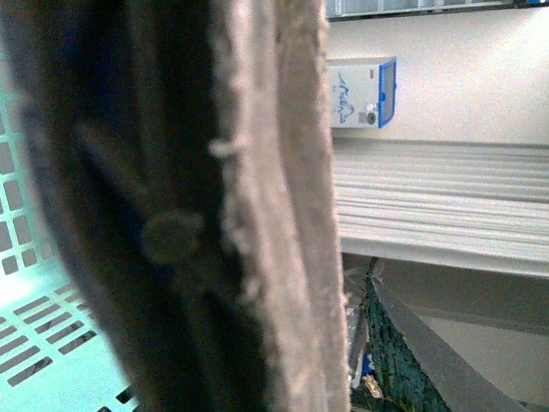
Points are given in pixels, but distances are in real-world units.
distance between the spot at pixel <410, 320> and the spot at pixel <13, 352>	11.2 in.
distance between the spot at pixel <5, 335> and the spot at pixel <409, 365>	11.8 in.
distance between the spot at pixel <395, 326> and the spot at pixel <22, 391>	10.2 in.
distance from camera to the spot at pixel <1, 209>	11.0 in.
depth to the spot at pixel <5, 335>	10.9 in.
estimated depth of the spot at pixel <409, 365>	2.9 in.
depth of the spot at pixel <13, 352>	10.5 in.
